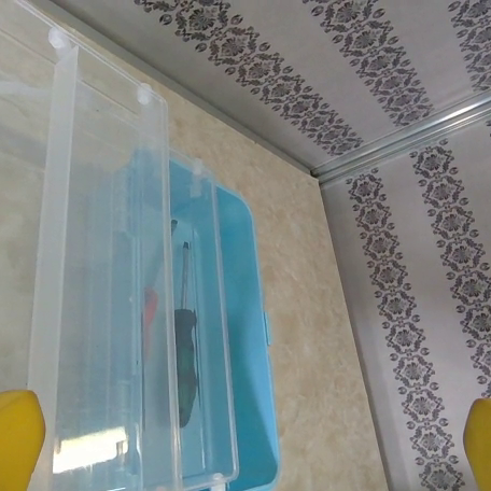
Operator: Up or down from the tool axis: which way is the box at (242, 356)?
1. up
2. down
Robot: 2
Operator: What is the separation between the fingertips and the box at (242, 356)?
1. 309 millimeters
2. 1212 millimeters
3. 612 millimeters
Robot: 1
